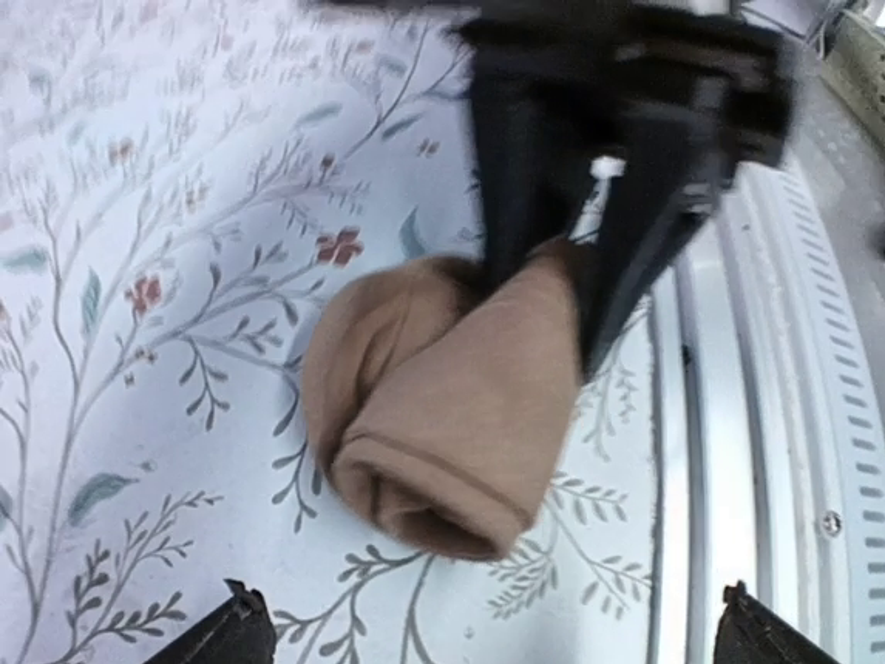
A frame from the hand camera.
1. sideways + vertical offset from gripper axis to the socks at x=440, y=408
left: 1.1 centimeters / up: 3.0 centimeters
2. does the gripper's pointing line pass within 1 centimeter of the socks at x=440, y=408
nope
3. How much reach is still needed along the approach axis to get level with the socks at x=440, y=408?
3.5 centimeters
